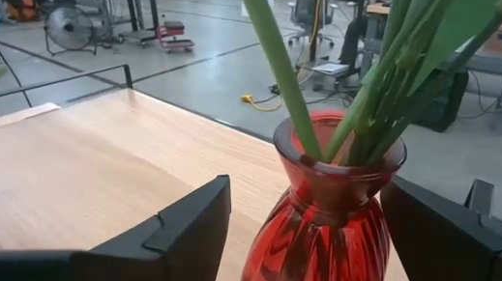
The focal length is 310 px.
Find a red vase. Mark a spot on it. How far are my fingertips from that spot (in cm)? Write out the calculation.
Where the fingertips would meet: pixel (307, 186), depth ≈ 10.9 cm
Red vase: pixel (319, 251), depth ≈ 9.0 cm
Forward = object depth - fingertip depth = 9.0 - 10.9 = -1.9 cm
Right of the fingertips ≈ 0.2 cm
Down from the fingertips ≈ 1.6 cm
Distance = sqrt(forward^2 + right^2 + down^2) = sqrt((-1.9)^2 + 0.2^2 + 1.6^2) = 2.5 cm
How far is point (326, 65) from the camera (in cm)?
345.1
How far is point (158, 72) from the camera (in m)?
3.379
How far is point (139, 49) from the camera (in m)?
4.088
